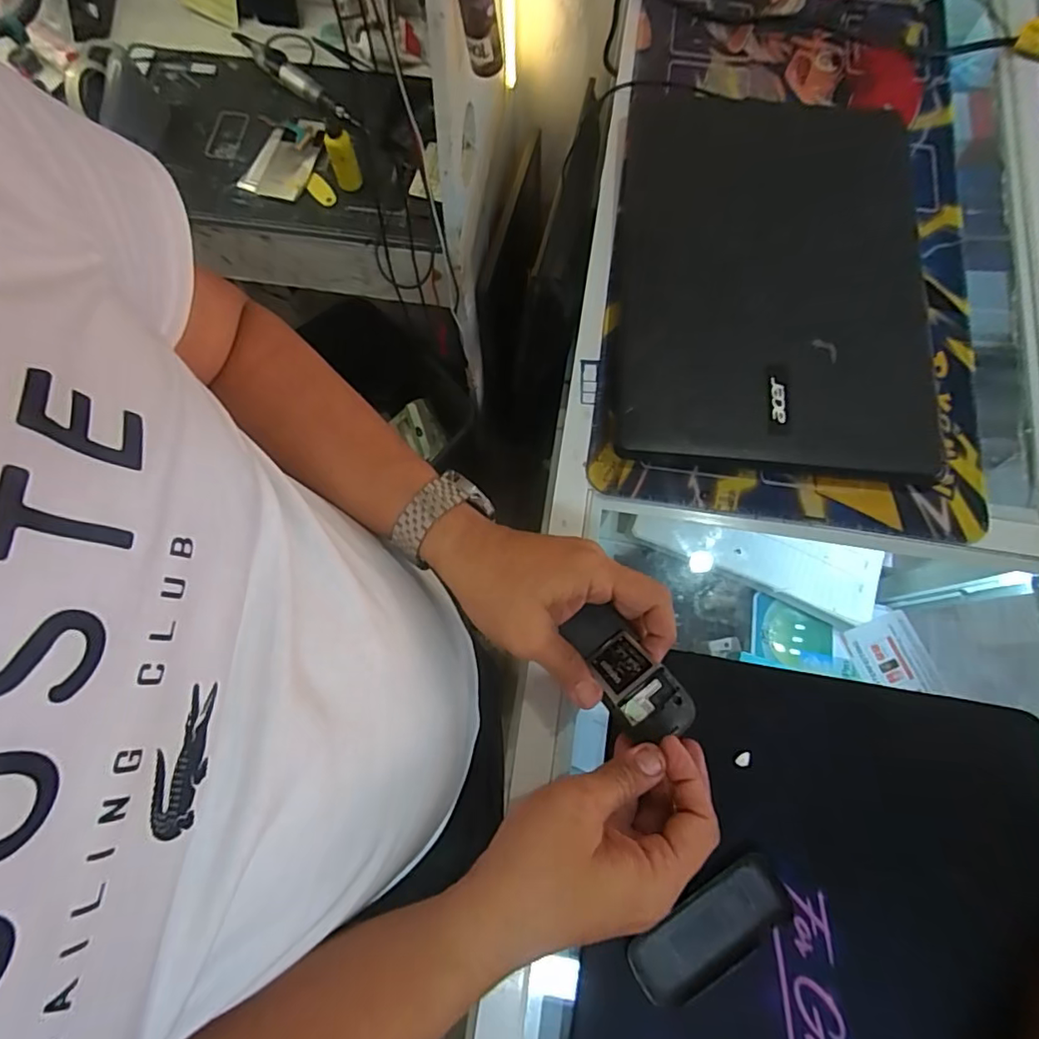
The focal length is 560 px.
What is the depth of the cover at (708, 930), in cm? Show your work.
Opposite edges: (641, 989), (781, 883)
Real span: about 10.9 cm
Span in the image = sqrt((781 - 641)^2 + (989 - 883)^2) = 176 px
Distance from the camera = focal length * real span / span in the image = 560 * 10.9 / 176 = 34.7 cm
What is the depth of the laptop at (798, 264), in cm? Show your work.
Opposite edges: (775, 103), (775, 467)
Real span: about 30.1 cm
Span in the image = 467 - 103 = 364 px
Distance from the camera = focal length * real span / span in the image = 560 * 30.1 / 364 = 46.3 cm
